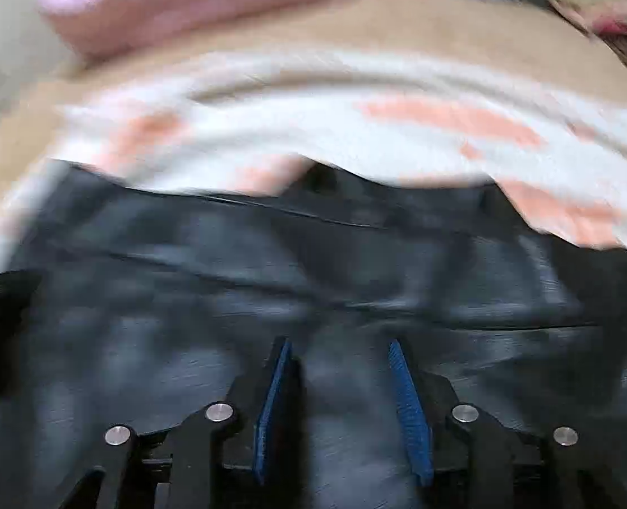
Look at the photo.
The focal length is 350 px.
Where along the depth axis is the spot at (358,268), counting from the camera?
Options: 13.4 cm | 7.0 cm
13.4 cm
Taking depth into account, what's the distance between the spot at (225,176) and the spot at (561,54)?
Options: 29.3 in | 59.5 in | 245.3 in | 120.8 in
29.3 in
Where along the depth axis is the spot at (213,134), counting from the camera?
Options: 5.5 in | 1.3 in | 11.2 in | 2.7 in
11.2 in
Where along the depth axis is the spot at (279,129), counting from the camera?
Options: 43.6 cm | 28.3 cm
28.3 cm
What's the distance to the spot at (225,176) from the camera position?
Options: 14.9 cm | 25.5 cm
25.5 cm
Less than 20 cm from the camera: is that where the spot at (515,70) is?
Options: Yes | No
No
